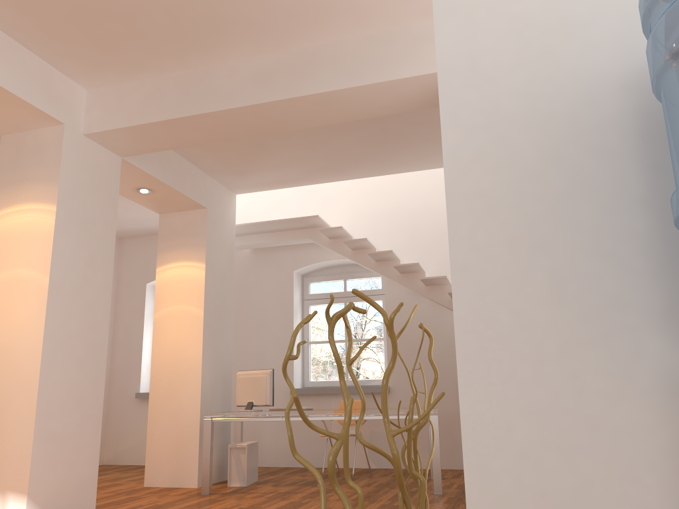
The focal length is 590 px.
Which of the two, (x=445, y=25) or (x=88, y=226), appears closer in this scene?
(x=445, y=25)

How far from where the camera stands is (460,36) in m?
1.30

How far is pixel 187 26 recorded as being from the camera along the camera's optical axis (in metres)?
4.10

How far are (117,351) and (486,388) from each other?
864cm

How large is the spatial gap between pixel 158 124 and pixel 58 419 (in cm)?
235

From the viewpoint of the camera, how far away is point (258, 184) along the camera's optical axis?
23.3ft

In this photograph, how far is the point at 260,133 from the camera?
4855mm

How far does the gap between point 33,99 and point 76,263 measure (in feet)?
4.13

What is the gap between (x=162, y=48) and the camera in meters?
4.34

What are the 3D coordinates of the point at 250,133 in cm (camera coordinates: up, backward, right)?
(100, -485, -73)

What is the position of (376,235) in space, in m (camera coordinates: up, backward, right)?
(0.26, -8.06, 0.51)

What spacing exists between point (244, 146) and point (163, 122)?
4.78 feet

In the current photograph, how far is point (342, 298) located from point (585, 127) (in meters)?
7.24

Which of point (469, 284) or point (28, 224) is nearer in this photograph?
point (469, 284)

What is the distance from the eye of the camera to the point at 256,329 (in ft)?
27.1

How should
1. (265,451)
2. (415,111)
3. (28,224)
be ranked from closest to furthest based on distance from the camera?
(28,224)
(415,111)
(265,451)

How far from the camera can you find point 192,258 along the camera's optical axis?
6.61 m

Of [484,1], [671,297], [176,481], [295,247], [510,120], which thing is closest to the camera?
[671,297]

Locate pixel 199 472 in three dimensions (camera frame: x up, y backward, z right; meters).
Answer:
(-2.24, -6.05, -1.44)

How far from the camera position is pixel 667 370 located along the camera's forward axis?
3.40ft

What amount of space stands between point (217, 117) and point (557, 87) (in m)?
3.71

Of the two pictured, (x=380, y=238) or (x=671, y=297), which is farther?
(x=380, y=238)

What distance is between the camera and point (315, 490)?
18.7ft
